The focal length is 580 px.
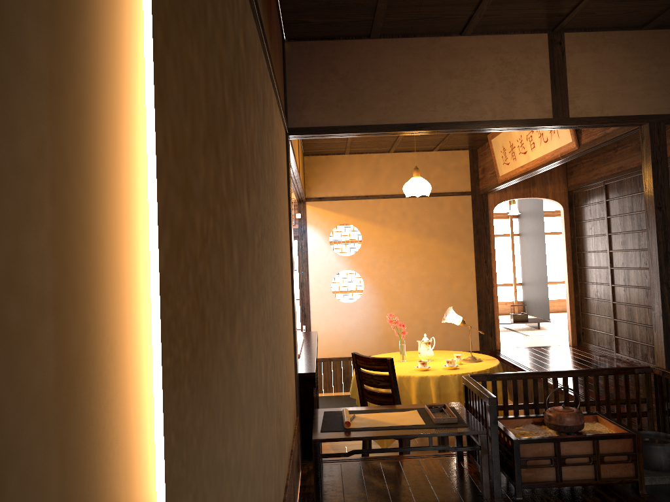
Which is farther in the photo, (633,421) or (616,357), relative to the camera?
(616,357)

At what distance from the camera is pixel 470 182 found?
24.7 ft

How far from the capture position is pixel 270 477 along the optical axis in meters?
1.78

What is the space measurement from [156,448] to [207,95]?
310cm

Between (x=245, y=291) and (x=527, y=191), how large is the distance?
6.76 m

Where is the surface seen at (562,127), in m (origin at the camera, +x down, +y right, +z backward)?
(-0.68, 1.43, -3.66)

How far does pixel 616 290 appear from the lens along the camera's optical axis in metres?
6.46

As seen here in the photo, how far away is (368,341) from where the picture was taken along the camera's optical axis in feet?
24.2

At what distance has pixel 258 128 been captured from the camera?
1.84 metres

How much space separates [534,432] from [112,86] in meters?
3.03

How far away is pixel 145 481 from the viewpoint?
0.78 meters

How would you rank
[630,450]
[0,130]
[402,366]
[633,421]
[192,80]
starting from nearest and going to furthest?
[0,130]
[192,80]
[630,450]
[633,421]
[402,366]

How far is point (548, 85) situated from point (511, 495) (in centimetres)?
240

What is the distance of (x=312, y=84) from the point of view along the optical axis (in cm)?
359

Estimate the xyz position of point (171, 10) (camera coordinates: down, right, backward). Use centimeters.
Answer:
(-30, -21, -76)

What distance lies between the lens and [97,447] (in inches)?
24.1

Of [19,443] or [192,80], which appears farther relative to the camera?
[192,80]

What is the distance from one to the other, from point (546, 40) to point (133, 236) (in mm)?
3508

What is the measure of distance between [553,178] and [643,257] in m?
1.95

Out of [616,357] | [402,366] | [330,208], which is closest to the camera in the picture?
[402,366]

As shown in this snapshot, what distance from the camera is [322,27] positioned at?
3434 mm

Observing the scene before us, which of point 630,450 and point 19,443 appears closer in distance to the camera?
point 19,443

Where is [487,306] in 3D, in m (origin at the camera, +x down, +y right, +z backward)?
(0.93, 1.96, -7.44)
